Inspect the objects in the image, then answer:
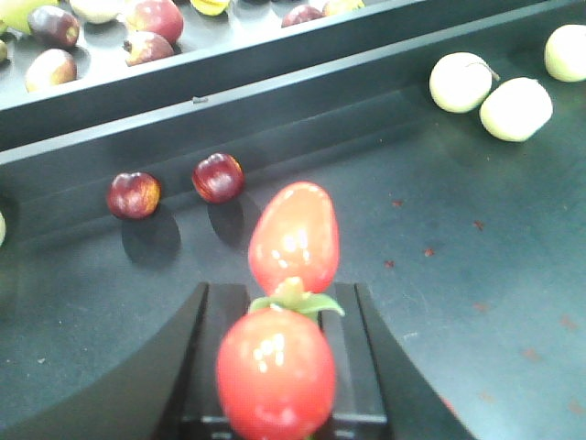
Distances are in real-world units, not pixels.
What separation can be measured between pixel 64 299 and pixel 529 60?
0.770 meters

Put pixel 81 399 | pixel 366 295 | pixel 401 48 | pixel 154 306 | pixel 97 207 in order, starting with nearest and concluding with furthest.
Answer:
pixel 81 399 < pixel 366 295 < pixel 154 306 < pixel 97 207 < pixel 401 48

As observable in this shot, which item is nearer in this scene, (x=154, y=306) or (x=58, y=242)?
(x=154, y=306)

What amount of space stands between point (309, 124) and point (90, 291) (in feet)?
1.244

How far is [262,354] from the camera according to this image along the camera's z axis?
0.267ft

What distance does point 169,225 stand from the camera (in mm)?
568

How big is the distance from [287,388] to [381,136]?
606 millimetres

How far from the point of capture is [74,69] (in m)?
0.757

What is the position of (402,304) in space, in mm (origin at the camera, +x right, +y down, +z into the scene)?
(127, 110, 472)

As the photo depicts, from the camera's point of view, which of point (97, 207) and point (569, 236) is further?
point (97, 207)

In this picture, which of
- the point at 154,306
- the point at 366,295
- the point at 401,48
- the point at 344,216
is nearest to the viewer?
the point at 366,295

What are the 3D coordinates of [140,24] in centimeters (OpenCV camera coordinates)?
(-24.0, -30.0, 77.5)

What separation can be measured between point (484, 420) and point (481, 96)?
417 mm

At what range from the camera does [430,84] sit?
0.660 meters

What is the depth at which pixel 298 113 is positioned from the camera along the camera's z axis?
2.225 feet

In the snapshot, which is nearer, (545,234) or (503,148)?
(545,234)

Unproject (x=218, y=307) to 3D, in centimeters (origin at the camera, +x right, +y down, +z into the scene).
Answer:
(-1.5, 2.6, 11.1)

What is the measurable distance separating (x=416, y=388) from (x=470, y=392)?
0.387m

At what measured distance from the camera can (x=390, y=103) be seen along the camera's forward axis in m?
0.703

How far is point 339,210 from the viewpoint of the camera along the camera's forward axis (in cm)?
56.6

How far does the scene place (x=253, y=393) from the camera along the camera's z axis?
3.11 inches

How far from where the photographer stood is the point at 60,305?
50.2cm
